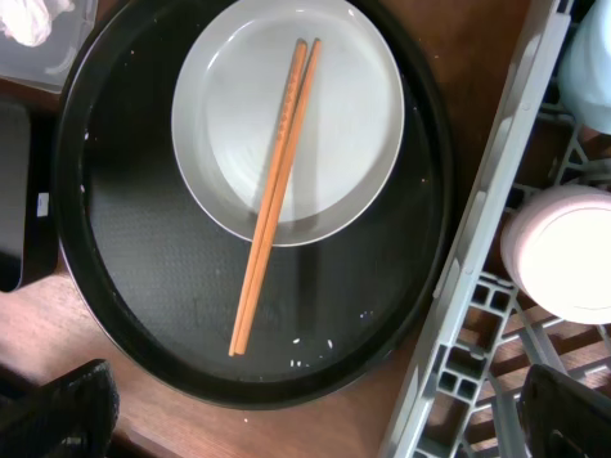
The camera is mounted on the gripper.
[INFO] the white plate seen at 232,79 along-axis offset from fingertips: 0.285 m
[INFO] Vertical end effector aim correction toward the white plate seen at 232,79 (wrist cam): up
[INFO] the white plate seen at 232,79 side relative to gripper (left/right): left
